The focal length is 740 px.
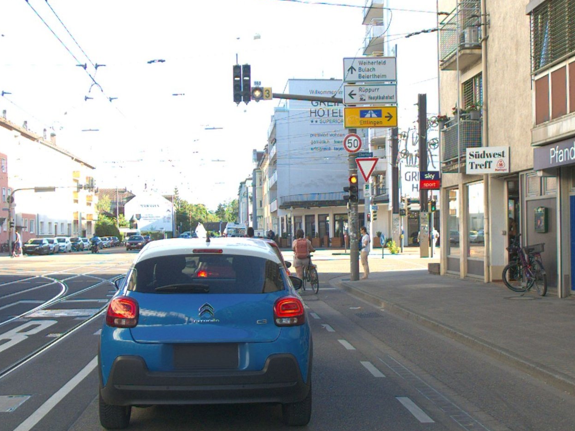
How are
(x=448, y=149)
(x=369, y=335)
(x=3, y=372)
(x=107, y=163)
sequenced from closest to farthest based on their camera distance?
1. (x=3, y=372)
2. (x=369, y=335)
3. (x=448, y=149)
4. (x=107, y=163)

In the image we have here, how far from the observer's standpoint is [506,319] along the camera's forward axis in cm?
1174

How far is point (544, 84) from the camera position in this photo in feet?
47.3

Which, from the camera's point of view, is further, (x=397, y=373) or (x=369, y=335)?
(x=369, y=335)

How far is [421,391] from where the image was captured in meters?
7.49

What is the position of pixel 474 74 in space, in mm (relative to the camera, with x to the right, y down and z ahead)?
(5067, -3655, 20246)

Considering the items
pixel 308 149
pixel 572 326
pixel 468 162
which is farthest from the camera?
pixel 308 149

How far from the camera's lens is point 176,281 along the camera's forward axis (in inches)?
223

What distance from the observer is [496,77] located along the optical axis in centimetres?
1849

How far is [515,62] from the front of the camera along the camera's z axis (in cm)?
1737

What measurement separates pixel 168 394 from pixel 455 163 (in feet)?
51.9

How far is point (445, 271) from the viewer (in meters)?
23.2

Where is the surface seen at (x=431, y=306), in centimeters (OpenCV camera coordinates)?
(276, 166, 1417)

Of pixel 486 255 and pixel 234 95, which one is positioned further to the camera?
pixel 234 95

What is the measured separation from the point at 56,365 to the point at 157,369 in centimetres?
382

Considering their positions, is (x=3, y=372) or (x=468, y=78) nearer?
(x=3, y=372)

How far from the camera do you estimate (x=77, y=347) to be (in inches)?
395

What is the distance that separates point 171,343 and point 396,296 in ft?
37.6

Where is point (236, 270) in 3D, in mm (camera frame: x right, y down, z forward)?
(-385, 402, 5666)

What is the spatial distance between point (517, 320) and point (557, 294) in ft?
13.3

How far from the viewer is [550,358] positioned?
8303 mm

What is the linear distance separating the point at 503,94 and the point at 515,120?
1.02m

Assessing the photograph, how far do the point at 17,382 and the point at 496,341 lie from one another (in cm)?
589
